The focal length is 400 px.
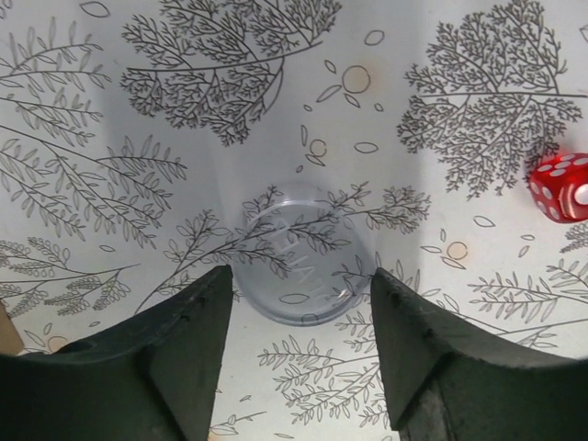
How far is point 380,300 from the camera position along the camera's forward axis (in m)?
0.128

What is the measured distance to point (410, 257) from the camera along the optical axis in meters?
0.148

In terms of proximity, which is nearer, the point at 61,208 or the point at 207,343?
the point at 207,343

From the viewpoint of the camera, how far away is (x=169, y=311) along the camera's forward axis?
98mm

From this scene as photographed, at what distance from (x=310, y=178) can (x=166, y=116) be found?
0.055 metres

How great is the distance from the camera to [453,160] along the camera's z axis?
0.136 meters

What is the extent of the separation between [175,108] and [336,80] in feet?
0.183

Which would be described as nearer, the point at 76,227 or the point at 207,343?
the point at 207,343

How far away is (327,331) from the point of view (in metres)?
0.160

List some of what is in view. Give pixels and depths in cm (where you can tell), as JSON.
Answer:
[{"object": "clear round disc", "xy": [304, 261]}, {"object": "red die", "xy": [572, 186], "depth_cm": 11.8}]

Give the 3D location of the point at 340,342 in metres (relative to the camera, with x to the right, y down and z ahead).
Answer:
(0.019, 0.050, 0.161)

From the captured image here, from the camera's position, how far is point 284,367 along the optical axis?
167 mm

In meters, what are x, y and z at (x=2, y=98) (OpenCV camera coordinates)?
(-0.102, -0.043, 0.141)

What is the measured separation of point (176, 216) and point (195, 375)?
0.220 ft

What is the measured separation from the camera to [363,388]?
16.8 centimetres

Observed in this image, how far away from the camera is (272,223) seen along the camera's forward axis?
14.7 centimetres

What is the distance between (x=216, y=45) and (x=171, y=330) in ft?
0.303
